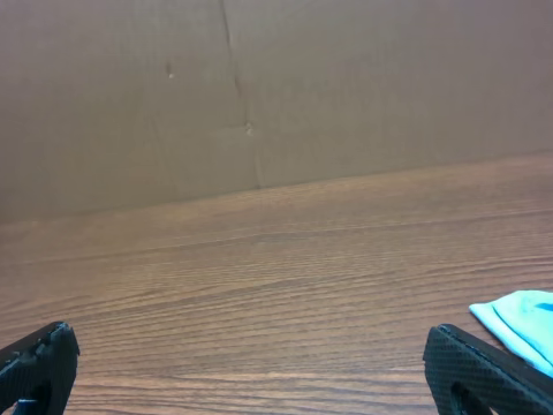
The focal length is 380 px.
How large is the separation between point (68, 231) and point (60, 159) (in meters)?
0.129

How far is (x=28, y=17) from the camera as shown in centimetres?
53.2

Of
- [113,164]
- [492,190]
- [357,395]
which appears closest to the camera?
[357,395]

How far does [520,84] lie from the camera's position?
55.4cm

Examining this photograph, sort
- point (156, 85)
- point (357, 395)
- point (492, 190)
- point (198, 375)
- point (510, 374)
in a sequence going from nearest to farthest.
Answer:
1. point (510, 374)
2. point (357, 395)
3. point (198, 375)
4. point (492, 190)
5. point (156, 85)

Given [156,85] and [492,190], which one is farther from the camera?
[156,85]

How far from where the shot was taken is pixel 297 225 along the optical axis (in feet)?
1.691

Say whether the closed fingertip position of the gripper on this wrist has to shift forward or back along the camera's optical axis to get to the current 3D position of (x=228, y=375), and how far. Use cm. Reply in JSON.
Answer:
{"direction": "forward", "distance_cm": 21.7}

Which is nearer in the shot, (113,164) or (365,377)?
(365,377)

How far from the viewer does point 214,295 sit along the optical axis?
408 mm

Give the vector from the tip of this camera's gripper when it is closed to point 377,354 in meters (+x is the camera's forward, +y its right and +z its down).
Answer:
(0.213, 0.088, 0.084)

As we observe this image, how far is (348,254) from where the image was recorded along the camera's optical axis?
43.6 centimetres

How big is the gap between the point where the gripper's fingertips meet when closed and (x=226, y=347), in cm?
26.4

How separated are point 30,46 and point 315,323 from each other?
1.925 ft

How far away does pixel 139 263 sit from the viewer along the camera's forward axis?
49.7cm

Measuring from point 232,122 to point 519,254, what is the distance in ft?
1.372

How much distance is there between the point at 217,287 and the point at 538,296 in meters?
0.302

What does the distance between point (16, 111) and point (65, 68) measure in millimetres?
127

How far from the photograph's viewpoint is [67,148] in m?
0.630

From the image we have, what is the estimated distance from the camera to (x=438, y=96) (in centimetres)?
56.6

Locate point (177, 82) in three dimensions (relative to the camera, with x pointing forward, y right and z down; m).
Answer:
(0.570, -0.154, -0.194)

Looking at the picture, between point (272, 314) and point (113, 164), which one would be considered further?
point (113, 164)

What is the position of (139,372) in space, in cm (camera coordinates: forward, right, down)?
(32.7, -12.3, 14.9)

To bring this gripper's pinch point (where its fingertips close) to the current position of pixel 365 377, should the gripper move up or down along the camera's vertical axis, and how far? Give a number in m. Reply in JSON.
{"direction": "down", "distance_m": 0.096}

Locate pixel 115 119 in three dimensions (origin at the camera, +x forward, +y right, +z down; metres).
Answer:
(0.602, -0.268, -0.147)

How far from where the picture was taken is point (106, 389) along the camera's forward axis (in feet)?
1.040

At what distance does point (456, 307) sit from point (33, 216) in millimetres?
736
